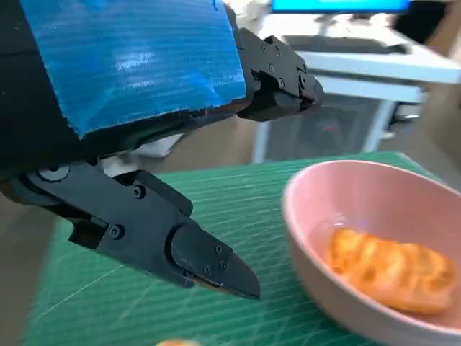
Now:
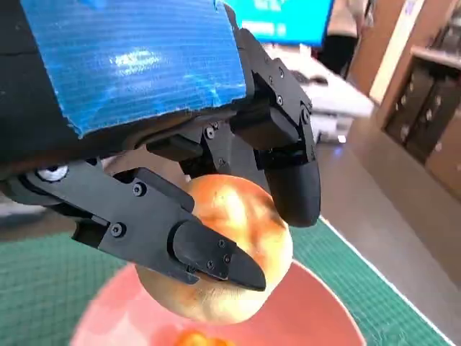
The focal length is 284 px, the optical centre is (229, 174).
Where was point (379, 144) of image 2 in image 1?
[454, 121]
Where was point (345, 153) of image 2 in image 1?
[414, 129]
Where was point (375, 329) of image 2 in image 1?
out of view
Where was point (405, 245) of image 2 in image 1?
out of view
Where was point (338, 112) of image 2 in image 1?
[418, 80]
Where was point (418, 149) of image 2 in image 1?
out of view
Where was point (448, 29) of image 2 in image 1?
out of view
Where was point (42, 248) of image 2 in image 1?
[188, 180]
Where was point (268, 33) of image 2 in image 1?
[345, 1]
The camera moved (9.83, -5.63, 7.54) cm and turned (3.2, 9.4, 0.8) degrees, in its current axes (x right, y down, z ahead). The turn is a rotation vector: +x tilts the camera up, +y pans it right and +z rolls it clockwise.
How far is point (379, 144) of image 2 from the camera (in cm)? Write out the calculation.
Same point in image 1: (454, 121)
Lens distortion: small
With the camera's turn undone = (454, 121) rotated by (-3.2, -9.4, -0.8) degrees = (384, 139)
Parallax in x = 384 − 379 = 5 px, too small to triangulate
Estimated depth ≈ 254.7 cm
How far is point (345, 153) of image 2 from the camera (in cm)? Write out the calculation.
Same point in image 1: (414, 129)
Lens distortion: small
With the camera's turn undone = (414, 129) rotated by (-3.2, -9.4, -0.8) degrees = (352, 146)
Parallax in x = 352 − 345 = 7 px, too small to triangulate
Estimated depth ≈ 227.5 cm
